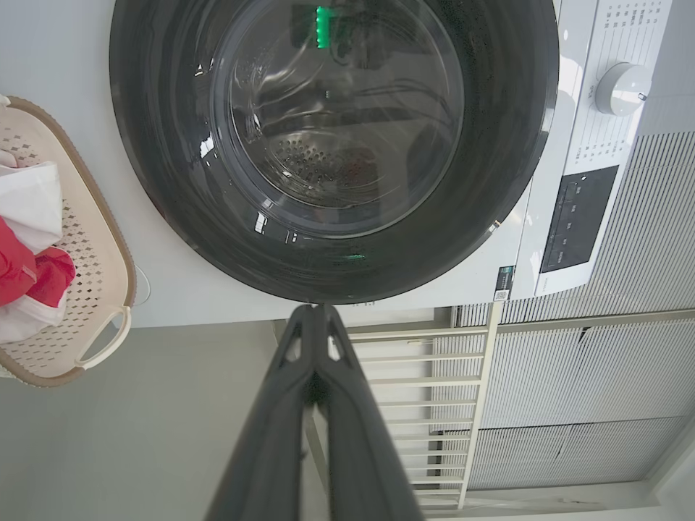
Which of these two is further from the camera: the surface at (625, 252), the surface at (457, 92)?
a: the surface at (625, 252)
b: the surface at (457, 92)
a
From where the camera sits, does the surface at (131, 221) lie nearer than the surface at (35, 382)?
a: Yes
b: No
b
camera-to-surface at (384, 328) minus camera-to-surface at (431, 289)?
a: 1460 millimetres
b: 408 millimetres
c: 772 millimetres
a
